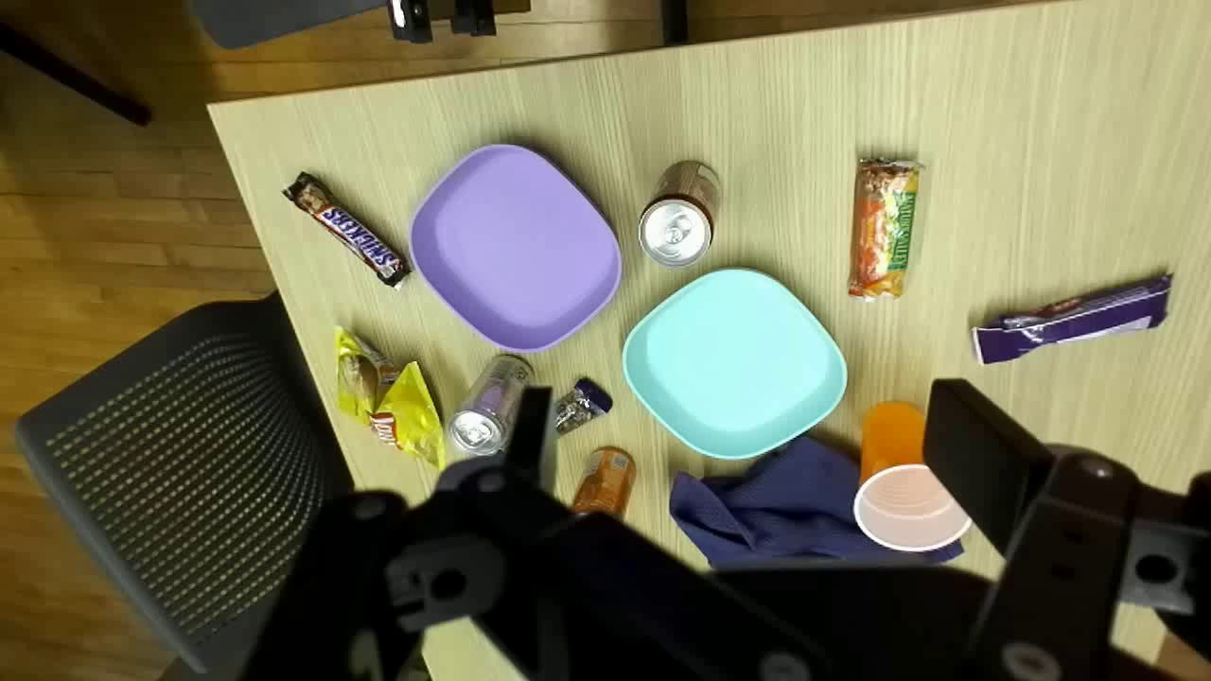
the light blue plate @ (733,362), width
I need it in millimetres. 183 millimeters.
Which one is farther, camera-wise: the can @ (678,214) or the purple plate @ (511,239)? The purple plate.
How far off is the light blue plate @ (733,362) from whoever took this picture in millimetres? 675 millimeters.
